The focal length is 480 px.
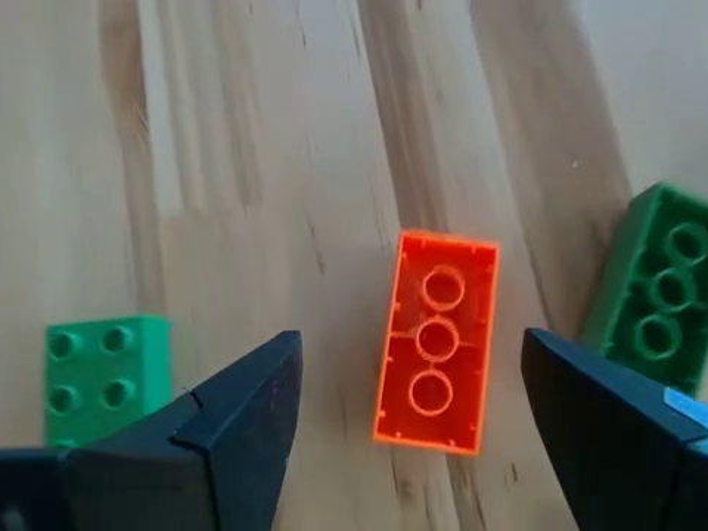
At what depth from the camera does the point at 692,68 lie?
18.4cm

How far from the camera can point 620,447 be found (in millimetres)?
69

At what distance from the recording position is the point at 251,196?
0.18 metres

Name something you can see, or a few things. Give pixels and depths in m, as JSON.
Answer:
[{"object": "red-orange block", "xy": [437, 342], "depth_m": 0.148}, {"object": "green block", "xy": [665, 288], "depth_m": 0.149}]

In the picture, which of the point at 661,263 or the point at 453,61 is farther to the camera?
the point at 453,61

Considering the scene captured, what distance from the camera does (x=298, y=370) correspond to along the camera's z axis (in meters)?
0.10

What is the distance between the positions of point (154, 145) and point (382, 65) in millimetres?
94

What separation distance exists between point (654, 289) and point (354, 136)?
0.12 metres

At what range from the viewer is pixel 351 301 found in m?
0.17

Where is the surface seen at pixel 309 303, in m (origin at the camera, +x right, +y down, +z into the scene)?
(-0.016, 0.013, 0.172)

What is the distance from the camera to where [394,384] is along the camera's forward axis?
147 millimetres

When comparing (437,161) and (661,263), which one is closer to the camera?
(661,263)

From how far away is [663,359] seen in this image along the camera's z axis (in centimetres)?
14.4

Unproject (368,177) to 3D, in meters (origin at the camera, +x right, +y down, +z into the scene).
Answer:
(0.005, -0.033, 0.180)

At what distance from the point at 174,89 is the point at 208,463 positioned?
16.8cm

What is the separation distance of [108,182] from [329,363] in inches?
4.23

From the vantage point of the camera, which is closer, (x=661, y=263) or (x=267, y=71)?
(x=661, y=263)

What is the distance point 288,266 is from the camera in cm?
17.4
